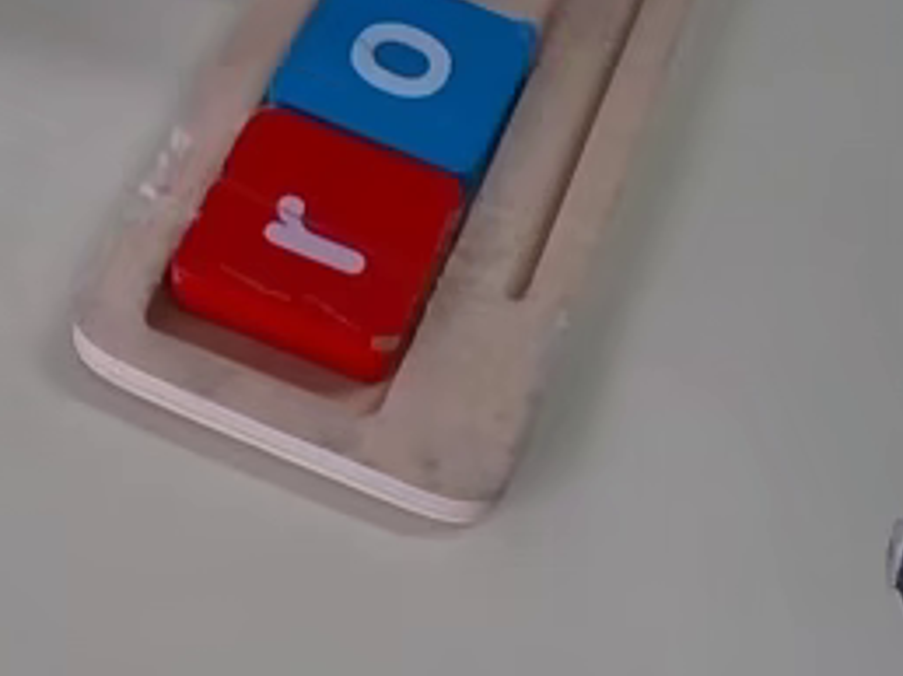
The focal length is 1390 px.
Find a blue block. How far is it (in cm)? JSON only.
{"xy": [397, 57], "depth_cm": 19.8}
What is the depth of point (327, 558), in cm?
17.2
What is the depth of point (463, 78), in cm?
19.8
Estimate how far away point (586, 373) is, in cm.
18.8
